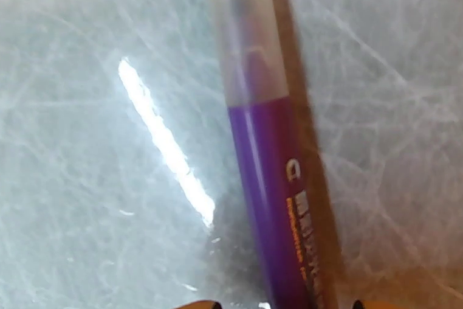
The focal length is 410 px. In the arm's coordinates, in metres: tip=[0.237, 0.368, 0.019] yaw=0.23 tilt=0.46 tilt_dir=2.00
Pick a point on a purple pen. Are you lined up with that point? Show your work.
Purple pen: at (273, 195)
Where the gripper would land: (286, 296)
Error right in the picture: about -0.003 m
Error up in the picture: about 0.027 m
Picture right, in the arm's axes = (cos(yaw), sin(yaw)) = (cos(0.23), sin(0.23)) = (0.974, 0.228)
Picture up, in the arm's axes = (-sin(yaw), cos(yaw)) = (-0.228, 0.974)
Move = error right * picture right + error up * picture up = -0.003 * (0.974, 0.228) + 0.027 * (-0.228, 0.974) = (-0.009, 0.026) m
New position = tip + move = (0.237, 0.368) + (-0.009, 0.026) = (0.228, 0.394) m
Distance to move = sqrt((-0.009)^2 + 0.026^2) = 0.028 m
Lined up (within 0.02 m)? 0.028 >= 0.02, so no
